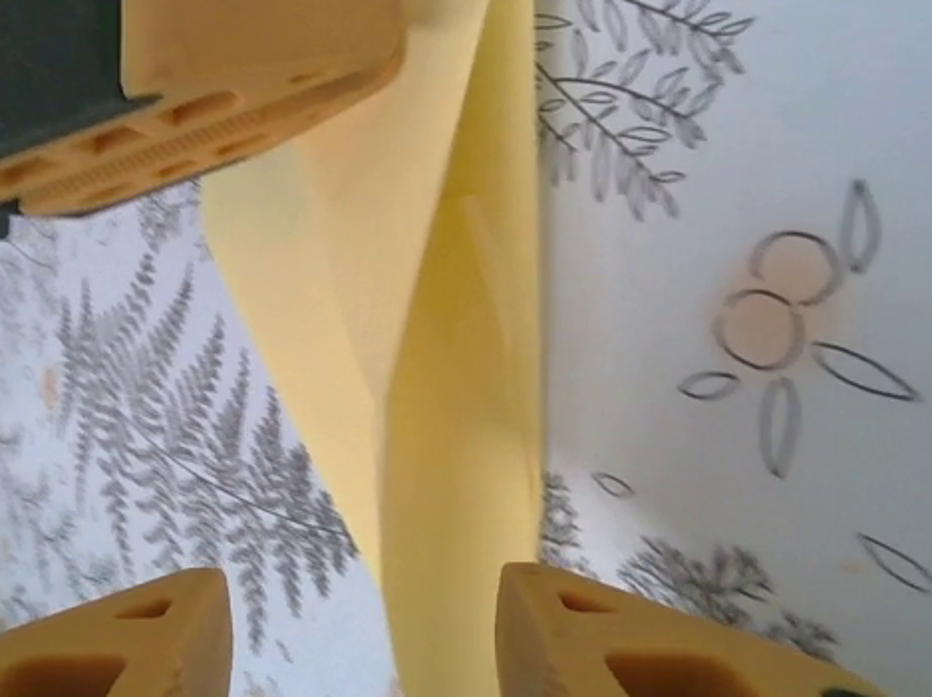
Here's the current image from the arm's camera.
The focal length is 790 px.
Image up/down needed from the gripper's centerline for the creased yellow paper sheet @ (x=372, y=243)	up
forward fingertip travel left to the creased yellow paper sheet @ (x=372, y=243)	5.8 cm
